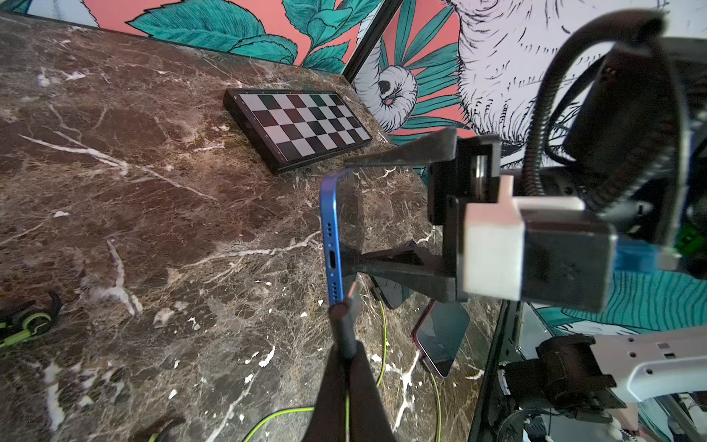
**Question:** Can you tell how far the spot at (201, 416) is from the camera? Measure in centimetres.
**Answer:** ~20.3 cm

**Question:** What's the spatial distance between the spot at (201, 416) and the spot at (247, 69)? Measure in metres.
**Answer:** ~0.507 m

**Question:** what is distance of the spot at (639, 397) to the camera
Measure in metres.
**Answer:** ~0.296 m

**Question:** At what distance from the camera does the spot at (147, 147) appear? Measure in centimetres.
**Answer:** ~29.1 cm

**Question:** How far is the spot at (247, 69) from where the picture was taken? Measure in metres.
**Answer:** ~0.481 m

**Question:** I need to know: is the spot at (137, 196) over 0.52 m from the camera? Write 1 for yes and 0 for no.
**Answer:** 0

